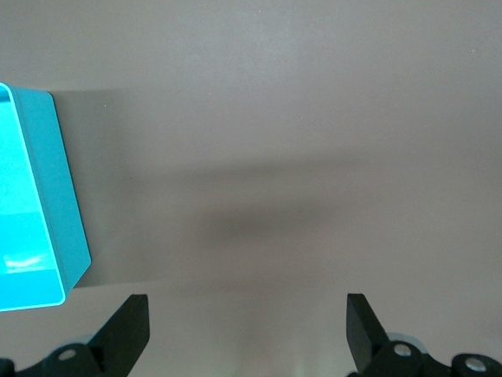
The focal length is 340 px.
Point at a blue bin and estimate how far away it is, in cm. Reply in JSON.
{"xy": [39, 249], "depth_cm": 57.7}
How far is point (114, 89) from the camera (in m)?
0.524
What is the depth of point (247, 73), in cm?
52.3
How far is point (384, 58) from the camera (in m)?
0.524
